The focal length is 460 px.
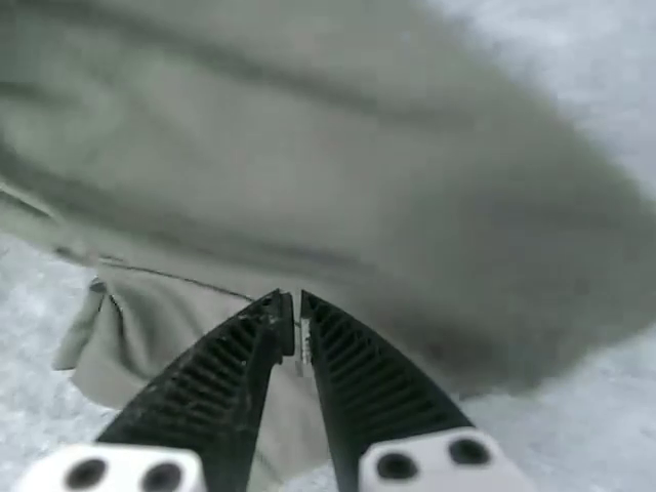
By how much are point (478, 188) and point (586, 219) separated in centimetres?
4.0

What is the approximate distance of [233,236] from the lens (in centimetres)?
17.0

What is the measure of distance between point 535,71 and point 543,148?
25 mm

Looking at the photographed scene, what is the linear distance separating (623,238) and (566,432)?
9.0 cm

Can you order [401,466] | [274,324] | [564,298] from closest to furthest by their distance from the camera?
[401,466]
[274,324]
[564,298]

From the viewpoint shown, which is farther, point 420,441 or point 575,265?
point 575,265

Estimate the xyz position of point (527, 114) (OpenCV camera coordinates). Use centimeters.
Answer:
(6.6, -4.1, 15.1)

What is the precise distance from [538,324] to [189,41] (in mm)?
161

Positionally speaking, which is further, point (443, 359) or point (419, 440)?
point (443, 359)

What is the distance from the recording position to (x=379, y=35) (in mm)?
143

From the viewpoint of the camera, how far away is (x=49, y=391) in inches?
7.94

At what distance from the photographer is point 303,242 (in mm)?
173

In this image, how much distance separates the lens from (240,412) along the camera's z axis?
9.1cm

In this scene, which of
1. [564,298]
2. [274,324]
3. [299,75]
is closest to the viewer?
[274,324]

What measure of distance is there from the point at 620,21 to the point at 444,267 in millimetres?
94

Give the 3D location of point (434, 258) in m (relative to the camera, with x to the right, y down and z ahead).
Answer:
(0.041, 0.007, 0.172)

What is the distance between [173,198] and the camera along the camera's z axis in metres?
0.167

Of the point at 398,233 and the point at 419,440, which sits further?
the point at 398,233

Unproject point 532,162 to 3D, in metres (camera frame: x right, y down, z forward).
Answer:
(0.071, -0.026, 0.157)

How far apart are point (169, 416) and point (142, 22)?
0.122 metres

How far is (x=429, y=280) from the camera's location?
176 mm

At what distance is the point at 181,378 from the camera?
9.6 cm

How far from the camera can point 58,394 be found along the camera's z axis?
20.2cm
